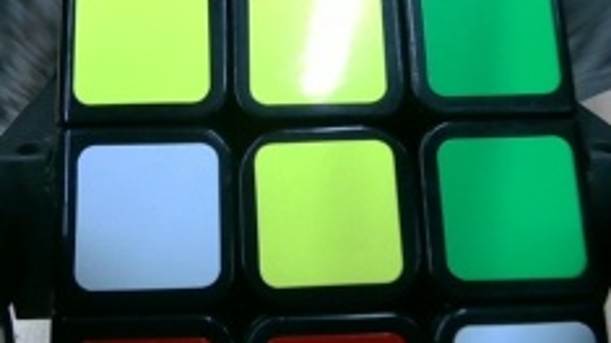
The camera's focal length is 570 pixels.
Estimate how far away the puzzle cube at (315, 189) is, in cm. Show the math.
True size ≈ 6.8 cm
Opposite edges: (63, 189), (581, 189)
Size in the image = 581 - 63 = 518 px
Depth = focal length · true size / size in the image = 570 · 6.8 / 518 = 7.5 cm
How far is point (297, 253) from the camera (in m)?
0.073
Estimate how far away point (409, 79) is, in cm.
7.8
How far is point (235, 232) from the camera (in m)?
0.074
